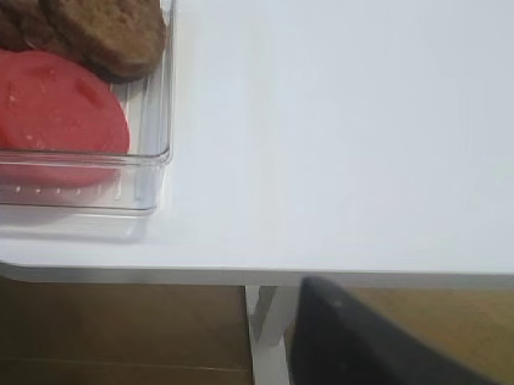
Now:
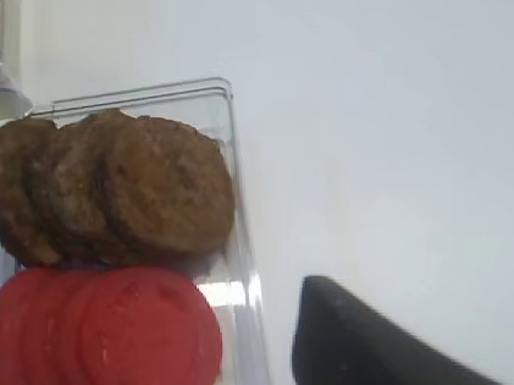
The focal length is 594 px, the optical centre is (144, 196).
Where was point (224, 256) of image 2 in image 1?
[144, 91]
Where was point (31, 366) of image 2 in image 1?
out of view
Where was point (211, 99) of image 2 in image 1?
out of view
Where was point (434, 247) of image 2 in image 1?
[338, 108]
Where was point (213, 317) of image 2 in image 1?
[125, 126]
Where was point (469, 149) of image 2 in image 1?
[378, 47]
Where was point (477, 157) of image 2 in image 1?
[384, 53]
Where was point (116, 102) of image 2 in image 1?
out of view
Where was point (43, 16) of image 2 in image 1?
out of view
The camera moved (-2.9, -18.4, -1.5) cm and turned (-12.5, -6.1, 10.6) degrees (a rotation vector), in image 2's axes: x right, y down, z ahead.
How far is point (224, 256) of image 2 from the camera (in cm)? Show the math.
In image 1: (144, 91)
Lens distortion: small
With the camera's turn undone = (144, 91) rotated by (12.5, 6.1, -10.6) degrees = (176, -55)
Disparity in y = -55 - 256 = -311 px
Pixels from centre = -55 - 196 = -251 px
Depth = (focal length × move down - pixels from centre × move ahead) / disparity = (594 × (-18.4) - (-251) × (-1.5)) / (-311) = (-10929.6 - 376.5) / (-311) = -11306.1 / (-311) = 36.4 cm
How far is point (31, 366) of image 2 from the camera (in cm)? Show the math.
In image 1: out of view, so can't triangulate
Depth ≈ 30.2 cm
